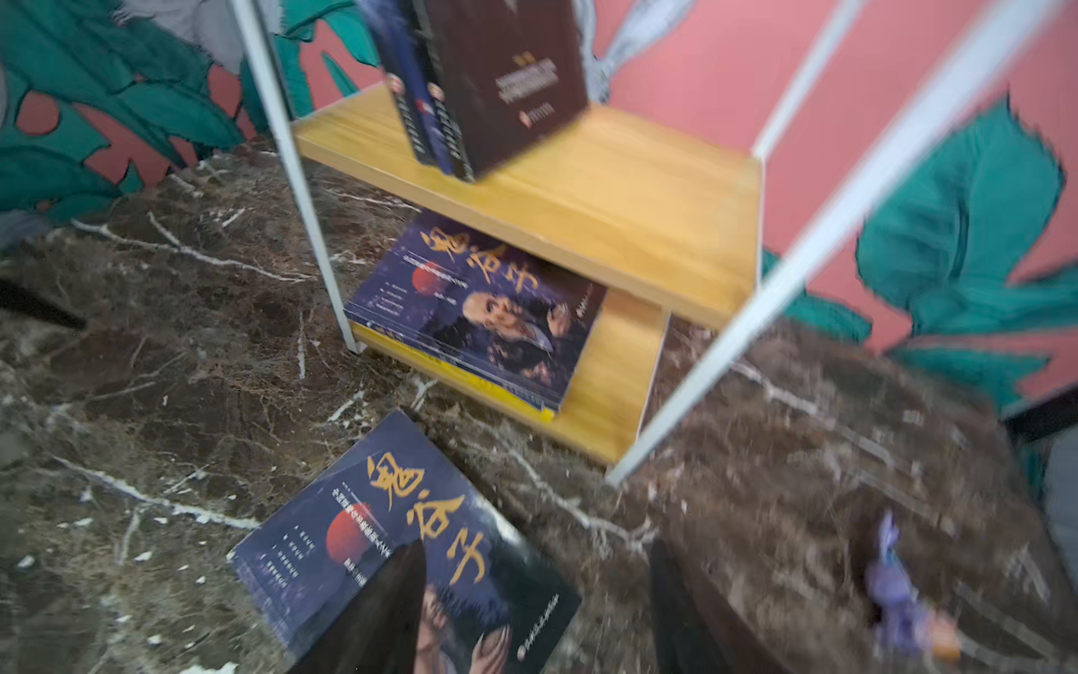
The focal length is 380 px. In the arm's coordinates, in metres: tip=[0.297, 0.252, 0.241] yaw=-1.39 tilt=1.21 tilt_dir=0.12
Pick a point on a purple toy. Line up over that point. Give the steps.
Purple toy: pixel (898, 600)
Going straight down, the gripper lands at: (483, 657)
Error right in the image ~ 0.324 m
Error up in the image ~ 0.040 m
Image right, in the arm's axes = (cos(yaw), sin(yaw)) = (cos(-1.39), sin(-1.39)) = (0.180, -0.984)
Image up, in the arm's axes = (-sin(yaw), cos(yaw)) = (0.984, 0.180)
Move = error right * image right + error up * image up = 0.324 * (0.180, -0.984) + 0.040 * (0.984, 0.180) = (0.098, -0.312) m
Target = tip + move = (0.297, 0.252) + (0.098, -0.312) = (0.395, -0.060) m
Distance to move = sqrt(0.098**2 + (-0.312)**2) = 0.327 m
Lined up already (within 0.02 m)? 0.327 >= 0.02, so no
